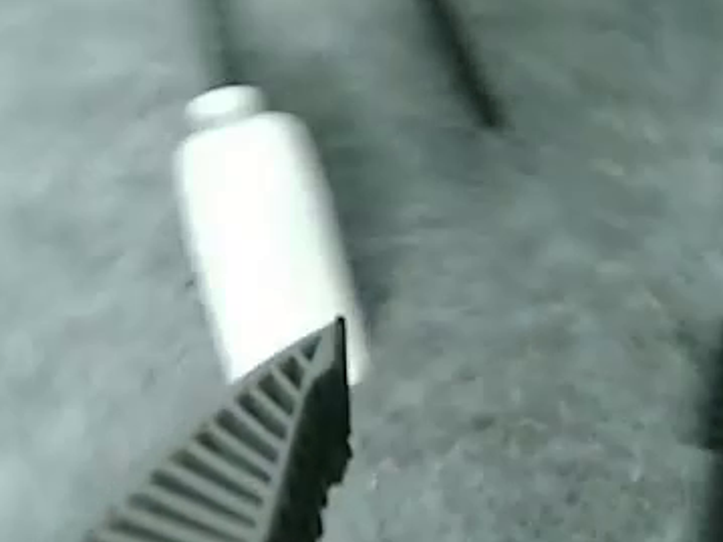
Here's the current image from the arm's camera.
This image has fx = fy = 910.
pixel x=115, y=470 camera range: 18.0 cm
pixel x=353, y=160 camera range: 16.7 cm
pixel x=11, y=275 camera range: 17.5 cm
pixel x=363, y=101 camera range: 16.5 cm
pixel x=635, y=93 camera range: 15.8 cm
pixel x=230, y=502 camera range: 9.0 cm
